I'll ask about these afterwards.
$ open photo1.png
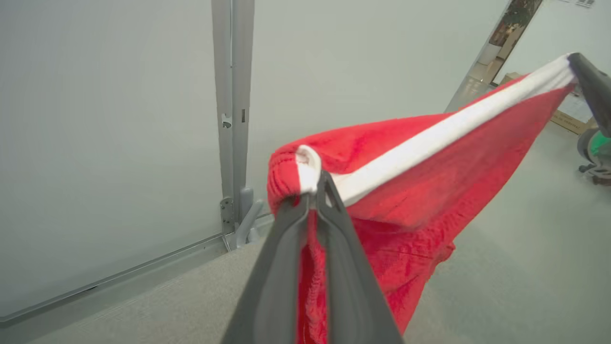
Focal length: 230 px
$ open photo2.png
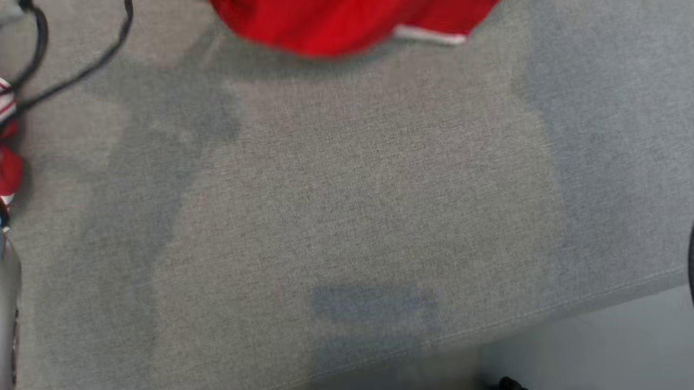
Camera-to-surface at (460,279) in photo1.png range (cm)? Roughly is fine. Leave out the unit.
46
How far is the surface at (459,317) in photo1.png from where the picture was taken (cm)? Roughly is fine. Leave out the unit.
39
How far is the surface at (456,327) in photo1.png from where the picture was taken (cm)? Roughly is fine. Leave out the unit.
37
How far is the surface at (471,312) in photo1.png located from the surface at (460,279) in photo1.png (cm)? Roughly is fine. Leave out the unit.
7
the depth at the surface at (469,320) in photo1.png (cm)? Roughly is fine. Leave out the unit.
39
